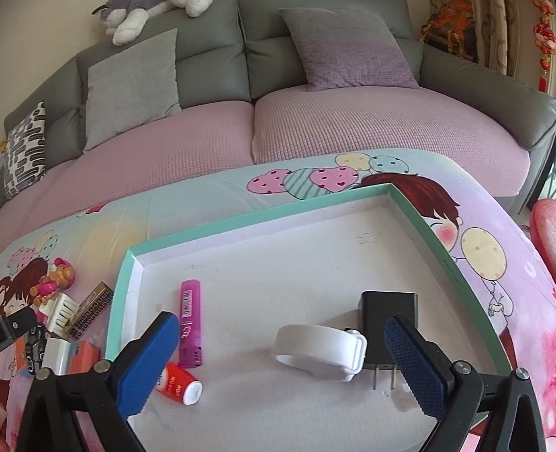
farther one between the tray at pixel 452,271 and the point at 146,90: The point at 146,90.
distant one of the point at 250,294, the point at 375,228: The point at 375,228.
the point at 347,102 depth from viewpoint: 54.7 cm.
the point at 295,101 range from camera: 61.1 cm.
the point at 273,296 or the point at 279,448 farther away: The point at 273,296.
